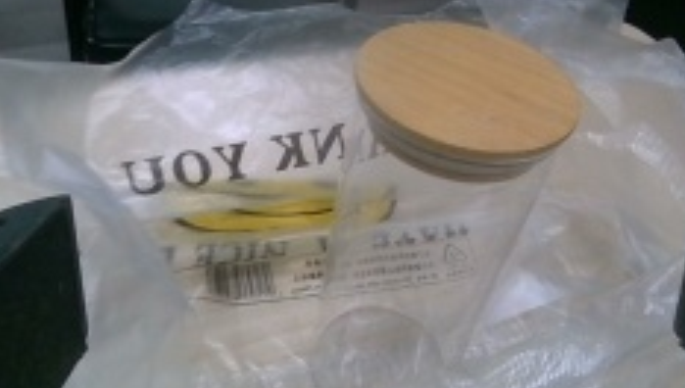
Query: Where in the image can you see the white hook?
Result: White hook not visible.
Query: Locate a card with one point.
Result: Not visible.
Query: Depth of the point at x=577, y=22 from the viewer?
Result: About 25.2 cm.
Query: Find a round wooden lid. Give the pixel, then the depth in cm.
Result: x=465, y=95, 18.6 cm
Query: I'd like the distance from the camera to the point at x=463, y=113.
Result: About 18.0 cm.
